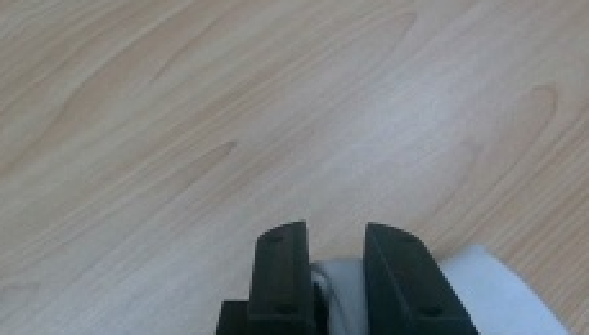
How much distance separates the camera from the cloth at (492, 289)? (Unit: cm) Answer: 17.3 cm
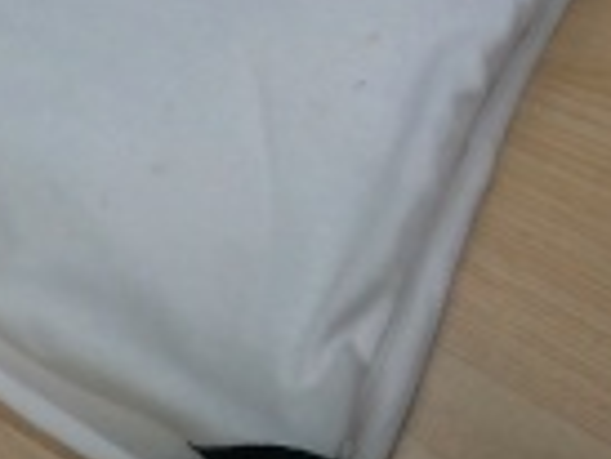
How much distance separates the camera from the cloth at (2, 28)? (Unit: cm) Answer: 23.0 cm
